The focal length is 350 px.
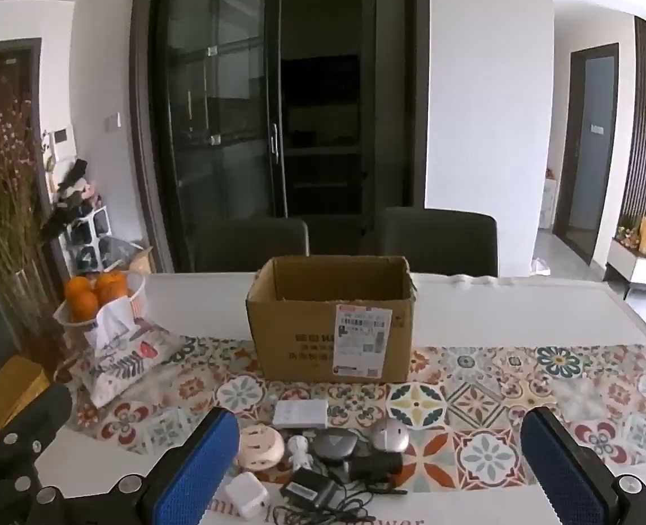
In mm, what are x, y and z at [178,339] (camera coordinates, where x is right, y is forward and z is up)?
(-287, 630, -139)

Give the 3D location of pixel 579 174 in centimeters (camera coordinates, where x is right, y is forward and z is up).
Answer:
(270.5, 296.3, 108.2)

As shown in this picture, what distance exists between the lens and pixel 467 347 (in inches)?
22.50

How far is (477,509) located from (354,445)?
0.564ft

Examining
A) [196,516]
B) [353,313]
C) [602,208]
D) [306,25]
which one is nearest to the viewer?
[196,516]

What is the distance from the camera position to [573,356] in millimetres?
506

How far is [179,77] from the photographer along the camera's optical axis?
1.642 m

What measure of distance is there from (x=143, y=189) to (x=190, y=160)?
31.9 cm

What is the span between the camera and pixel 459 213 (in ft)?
3.225

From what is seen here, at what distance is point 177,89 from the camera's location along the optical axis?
1673 mm

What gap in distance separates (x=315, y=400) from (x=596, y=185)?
4009mm

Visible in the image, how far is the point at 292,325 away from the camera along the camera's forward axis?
48.6cm

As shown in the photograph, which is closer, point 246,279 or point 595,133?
point 246,279

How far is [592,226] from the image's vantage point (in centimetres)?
308.5

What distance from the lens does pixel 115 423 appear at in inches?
18.12

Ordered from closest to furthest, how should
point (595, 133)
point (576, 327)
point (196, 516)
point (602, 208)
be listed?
point (196, 516) < point (576, 327) < point (602, 208) < point (595, 133)

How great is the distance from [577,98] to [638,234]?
181.0 cm

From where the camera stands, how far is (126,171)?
180.0cm

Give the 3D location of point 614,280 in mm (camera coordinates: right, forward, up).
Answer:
(2348, 2106, -61)

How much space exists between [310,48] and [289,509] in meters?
2.010

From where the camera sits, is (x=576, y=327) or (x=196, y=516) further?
(x=576, y=327)

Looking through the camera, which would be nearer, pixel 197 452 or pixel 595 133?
pixel 197 452

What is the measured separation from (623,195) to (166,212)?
327.7 cm
